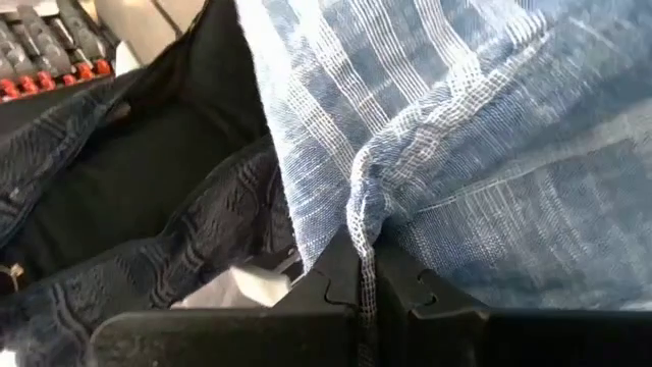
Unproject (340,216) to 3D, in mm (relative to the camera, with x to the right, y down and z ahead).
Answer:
(5, 10, 107)

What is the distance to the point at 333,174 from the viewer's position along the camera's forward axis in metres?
0.11

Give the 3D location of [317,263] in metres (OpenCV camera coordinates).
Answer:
(-0.002, 0.018, 0.076)

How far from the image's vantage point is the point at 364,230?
0.299ft

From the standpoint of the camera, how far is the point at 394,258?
79 mm

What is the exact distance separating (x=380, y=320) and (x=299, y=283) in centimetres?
2.7

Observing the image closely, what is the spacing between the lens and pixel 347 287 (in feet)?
0.21

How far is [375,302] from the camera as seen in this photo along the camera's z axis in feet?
0.28

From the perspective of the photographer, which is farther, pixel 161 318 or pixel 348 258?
pixel 348 258

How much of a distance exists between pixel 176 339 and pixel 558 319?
1.60 inches

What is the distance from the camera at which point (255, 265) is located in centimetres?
79.5

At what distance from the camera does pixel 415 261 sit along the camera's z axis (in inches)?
3.06

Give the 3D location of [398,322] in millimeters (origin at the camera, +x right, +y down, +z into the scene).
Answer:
(14, 27, 65)

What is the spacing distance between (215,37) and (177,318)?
0.78 m

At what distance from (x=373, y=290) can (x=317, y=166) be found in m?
0.04

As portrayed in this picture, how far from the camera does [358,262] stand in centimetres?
7.8

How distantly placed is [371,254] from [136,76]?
0.75 m

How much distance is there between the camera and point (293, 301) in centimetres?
6.0

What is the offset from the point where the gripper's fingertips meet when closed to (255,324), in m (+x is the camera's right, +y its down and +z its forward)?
(-0.018, -0.004, -0.074)

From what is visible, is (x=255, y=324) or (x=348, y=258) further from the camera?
(x=348, y=258)

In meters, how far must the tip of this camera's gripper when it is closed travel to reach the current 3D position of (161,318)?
0.08
